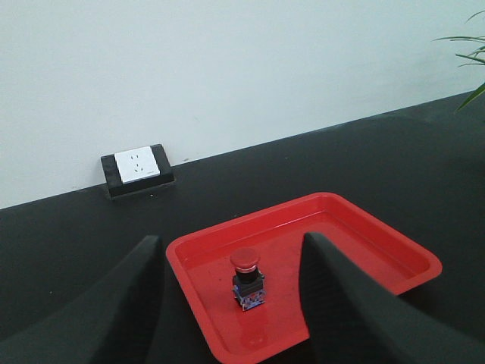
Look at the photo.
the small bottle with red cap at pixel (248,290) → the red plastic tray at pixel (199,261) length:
0.137 m
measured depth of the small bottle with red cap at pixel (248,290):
0.485 m
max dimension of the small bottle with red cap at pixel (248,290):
0.080 m
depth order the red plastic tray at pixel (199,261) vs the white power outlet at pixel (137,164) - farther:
the white power outlet
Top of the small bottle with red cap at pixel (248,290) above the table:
0.080 m
